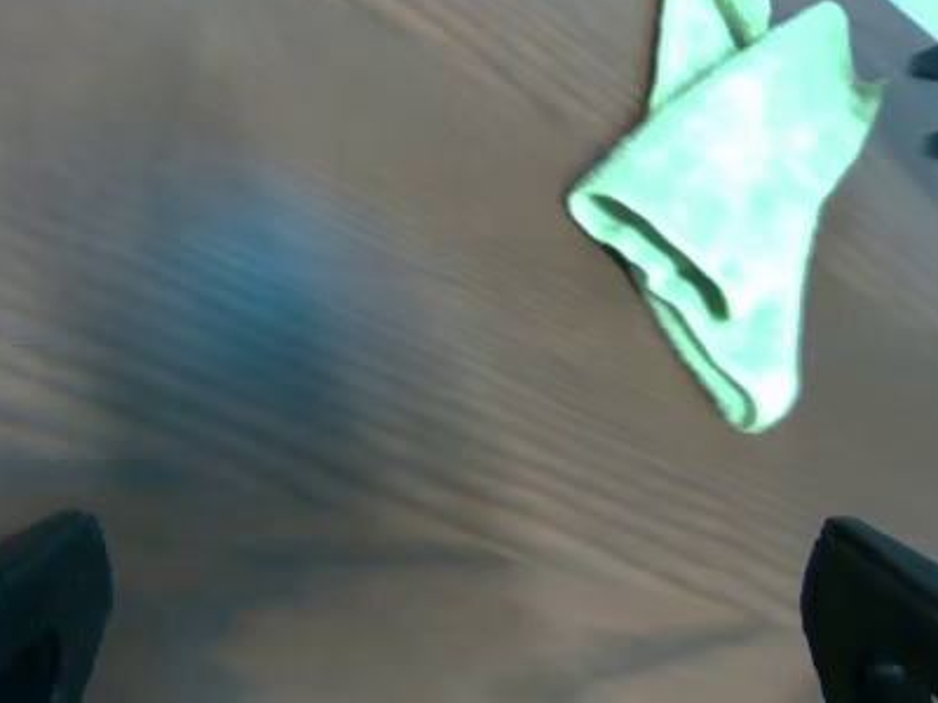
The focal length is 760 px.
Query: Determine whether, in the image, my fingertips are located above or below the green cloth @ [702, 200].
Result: The fingertips appear below the green cloth @ [702, 200] in the image.
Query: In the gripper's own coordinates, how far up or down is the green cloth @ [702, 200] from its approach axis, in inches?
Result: In the tool frame, the vertical correction needed to align with the green cloth @ [702, 200] is 1.2 inches down.
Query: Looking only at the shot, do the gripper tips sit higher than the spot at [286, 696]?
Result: Yes.
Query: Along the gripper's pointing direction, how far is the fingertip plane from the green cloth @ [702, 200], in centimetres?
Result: Projected onto the approach axis, the distance from the fingertips to the green cloth @ [702, 200] comes to 21.5 centimetres.
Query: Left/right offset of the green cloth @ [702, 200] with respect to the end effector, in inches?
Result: The sideways correction needed to align the end effector with the green cloth @ [702, 200] is 4.0 inches to the right.
